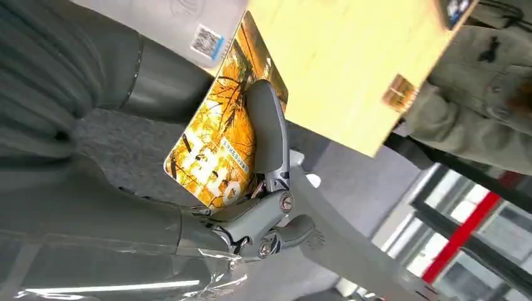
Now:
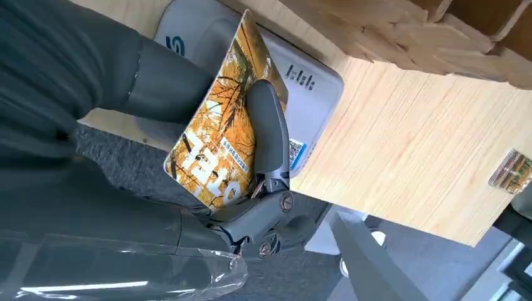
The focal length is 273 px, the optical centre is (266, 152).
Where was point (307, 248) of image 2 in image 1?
hidden
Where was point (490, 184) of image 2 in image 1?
[382, 101]
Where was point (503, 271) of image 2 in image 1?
[411, 203]
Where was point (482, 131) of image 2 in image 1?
[372, 53]
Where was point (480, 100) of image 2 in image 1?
[369, 25]
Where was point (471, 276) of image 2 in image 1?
[388, 209]
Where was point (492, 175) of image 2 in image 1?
[383, 94]
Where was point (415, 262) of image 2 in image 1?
[344, 200]
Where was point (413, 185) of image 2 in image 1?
[320, 96]
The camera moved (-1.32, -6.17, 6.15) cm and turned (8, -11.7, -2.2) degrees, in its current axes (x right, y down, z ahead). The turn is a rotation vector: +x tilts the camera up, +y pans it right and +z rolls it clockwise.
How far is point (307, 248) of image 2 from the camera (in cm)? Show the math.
In image 1: hidden, so can't triangulate
Depth ~ 141.5 cm
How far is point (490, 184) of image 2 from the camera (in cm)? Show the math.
In image 1: (382, 101)
Lens distortion: small
With the camera's turn undone = (382, 101) rotated by (-8, 11.7, 2.2) degrees = (454, 142)
Disparity in y = 142 - 184 = -42 px
Pixels from centre = 142 - 152 = -10 px
Depth = (focal length * move down - pixels from centre * move ahead) / disparity = (273 * (-6.17) - (-10) * 6.15) / (-42) = (-1684.41 - (-61.5)) / (-42) = -1622.91 / (-42) = 38.6 cm
